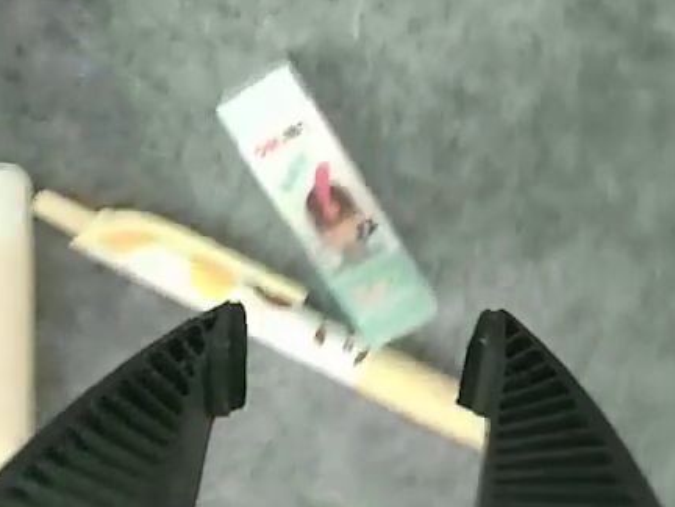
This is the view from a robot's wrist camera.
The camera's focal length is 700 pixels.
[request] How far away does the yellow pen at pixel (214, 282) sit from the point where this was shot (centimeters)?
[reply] roughly 14.9 cm
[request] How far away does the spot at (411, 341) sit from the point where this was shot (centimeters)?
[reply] roughly 16.5 cm
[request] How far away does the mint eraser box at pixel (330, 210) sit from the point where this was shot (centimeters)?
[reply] roughly 13.8 cm
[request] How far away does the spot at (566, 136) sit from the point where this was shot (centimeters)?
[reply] roughly 15.0 cm
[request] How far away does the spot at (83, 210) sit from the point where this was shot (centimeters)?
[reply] roughly 14.4 cm
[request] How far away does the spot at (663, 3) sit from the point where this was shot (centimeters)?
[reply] roughly 14.2 cm
